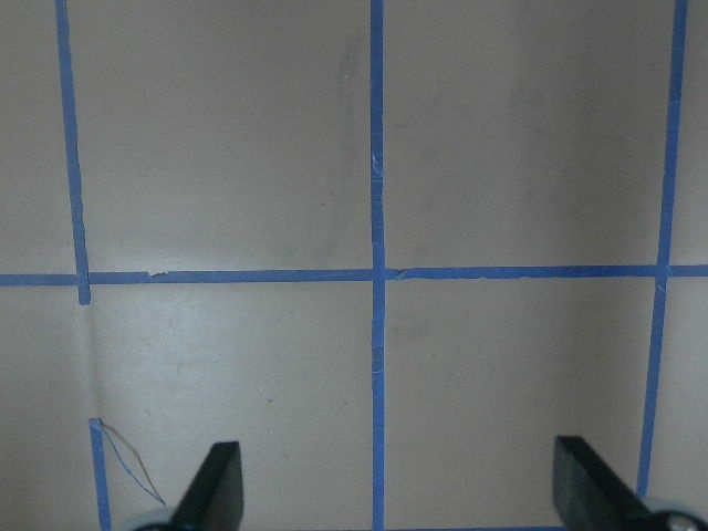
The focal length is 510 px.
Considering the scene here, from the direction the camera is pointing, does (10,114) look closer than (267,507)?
Yes

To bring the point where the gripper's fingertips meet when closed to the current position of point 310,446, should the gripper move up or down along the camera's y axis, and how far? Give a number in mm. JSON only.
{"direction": "down", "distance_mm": 101}

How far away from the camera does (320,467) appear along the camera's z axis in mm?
456

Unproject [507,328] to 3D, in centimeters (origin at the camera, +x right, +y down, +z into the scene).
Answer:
(12.8, 5.3, 43.7)

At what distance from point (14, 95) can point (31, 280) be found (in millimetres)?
148

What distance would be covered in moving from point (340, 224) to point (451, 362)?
152 millimetres

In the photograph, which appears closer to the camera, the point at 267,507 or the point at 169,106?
the point at 169,106

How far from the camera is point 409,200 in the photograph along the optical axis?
16.49 inches

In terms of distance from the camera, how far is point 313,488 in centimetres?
45.9

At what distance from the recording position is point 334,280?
429 mm

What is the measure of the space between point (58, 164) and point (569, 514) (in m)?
0.43

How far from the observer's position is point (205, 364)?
0.44 m

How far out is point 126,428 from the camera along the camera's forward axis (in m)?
0.45

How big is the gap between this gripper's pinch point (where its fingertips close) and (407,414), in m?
0.30

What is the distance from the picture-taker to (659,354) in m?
0.44

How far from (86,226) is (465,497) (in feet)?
1.31

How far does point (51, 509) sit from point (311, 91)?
0.43 metres

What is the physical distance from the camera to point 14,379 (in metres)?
0.44

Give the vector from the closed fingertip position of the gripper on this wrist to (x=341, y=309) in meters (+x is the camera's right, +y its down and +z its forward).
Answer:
(-0.024, -0.021, 0.273)

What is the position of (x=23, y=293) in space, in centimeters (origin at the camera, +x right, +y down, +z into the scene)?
(-27.8, 2.4, 42.9)

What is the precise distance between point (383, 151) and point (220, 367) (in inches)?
8.98

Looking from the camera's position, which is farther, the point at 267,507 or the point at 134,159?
the point at 267,507

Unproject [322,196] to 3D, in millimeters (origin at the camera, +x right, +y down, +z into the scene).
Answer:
(-27, -56, 418)

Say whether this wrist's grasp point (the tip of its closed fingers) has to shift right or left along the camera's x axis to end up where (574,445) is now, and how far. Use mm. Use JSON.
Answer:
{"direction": "right", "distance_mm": 46}

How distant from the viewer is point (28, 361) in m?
0.44
